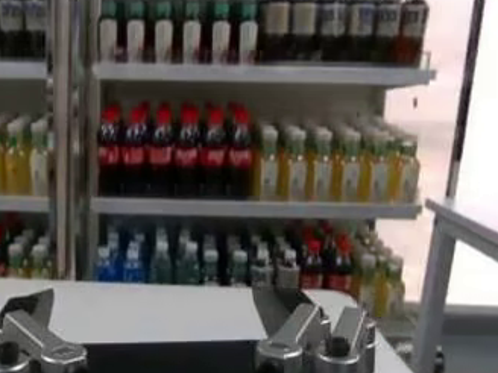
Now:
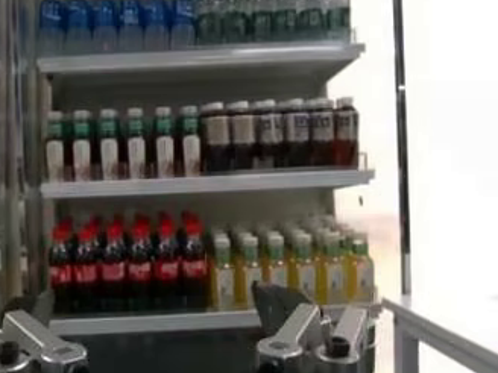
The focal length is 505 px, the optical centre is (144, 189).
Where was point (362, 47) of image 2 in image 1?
out of view
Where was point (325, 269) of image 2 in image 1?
[370, 168]
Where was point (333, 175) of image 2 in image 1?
[391, 73]
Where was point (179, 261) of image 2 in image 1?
[226, 150]
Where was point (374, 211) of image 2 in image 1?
[427, 114]
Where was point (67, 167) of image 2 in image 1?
[120, 48]
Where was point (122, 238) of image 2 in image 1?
[170, 124]
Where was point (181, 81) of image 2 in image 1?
out of view
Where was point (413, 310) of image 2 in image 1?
[457, 210]
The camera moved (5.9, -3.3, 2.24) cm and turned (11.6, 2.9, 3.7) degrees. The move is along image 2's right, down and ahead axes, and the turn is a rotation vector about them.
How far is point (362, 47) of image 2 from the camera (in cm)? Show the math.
In image 1: out of view, so can't triangulate
Depth ≈ 135.4 cm
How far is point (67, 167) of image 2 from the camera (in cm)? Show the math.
In image 1: (120, 48)
Lens distortion: small
With the camera's turn undone = (120, 48) rotated by (-11.6, -2.9, -3.7) degrees = (90, 156)
Shift in x = 90 - 67 = 23 px
Pixels from centre = 90 - 144 = -54 px
Depth = (focal length × move right - pixels from centre × move ahead) / shift = (505 × 5.9 - (-54) × 2.24) / 23 = (2979.5 - (-120.96)) / 23 = 3100.46 / 23 = 134.8 cm
